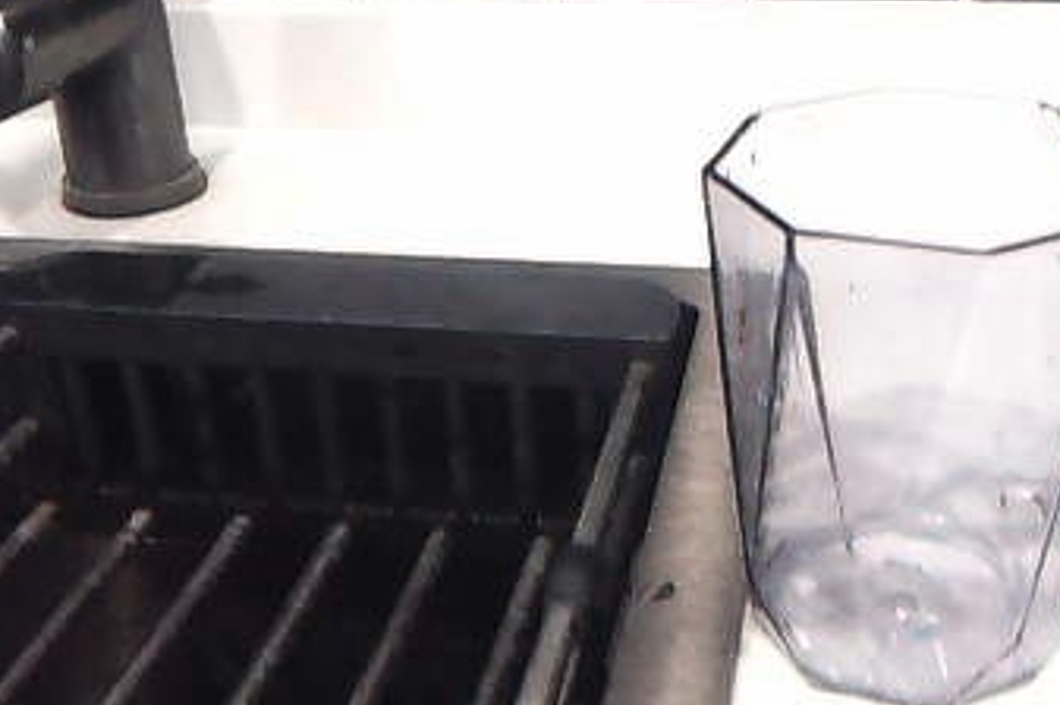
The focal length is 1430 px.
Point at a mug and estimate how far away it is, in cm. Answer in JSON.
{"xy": [998, 310], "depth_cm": 22.9}
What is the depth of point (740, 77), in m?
0.53
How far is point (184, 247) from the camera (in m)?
0.47
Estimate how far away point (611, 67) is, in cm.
53.8
